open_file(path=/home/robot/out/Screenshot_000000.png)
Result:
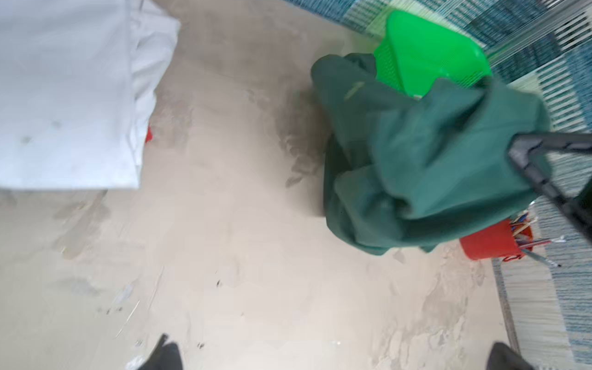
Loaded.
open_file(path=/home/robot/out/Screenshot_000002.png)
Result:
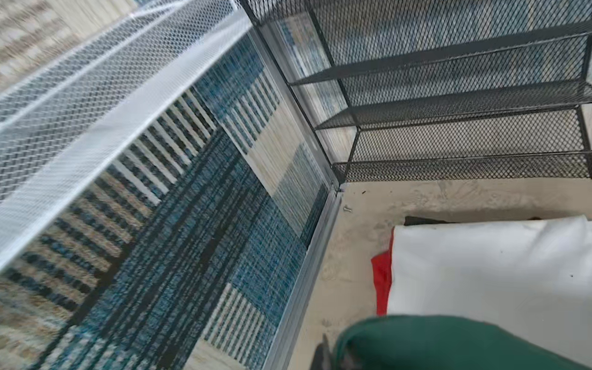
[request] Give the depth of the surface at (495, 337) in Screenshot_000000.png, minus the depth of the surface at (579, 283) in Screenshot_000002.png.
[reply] 14.3 inches
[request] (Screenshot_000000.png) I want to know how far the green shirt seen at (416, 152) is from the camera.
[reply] 8.4 inches
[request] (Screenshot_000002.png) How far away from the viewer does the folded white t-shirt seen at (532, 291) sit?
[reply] 11.0 inches
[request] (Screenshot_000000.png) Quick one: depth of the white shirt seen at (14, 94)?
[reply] 11.8 inches
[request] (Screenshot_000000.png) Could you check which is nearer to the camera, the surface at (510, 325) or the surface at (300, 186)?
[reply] the surface at (300, 186)
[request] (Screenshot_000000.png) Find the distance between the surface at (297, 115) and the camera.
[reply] 20.8 inches
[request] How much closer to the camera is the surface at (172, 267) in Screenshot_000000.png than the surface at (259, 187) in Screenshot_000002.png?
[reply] 4.4 inches
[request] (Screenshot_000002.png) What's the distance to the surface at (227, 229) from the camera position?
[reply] 17.5 inches
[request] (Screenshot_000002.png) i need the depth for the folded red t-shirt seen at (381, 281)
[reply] 16.5 inches
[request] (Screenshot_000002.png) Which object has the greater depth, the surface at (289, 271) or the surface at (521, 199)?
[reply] the surface at (289, 271)
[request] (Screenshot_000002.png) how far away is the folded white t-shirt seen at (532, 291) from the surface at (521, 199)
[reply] 7.3 inches
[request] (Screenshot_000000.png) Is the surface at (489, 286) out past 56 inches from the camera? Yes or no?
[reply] no
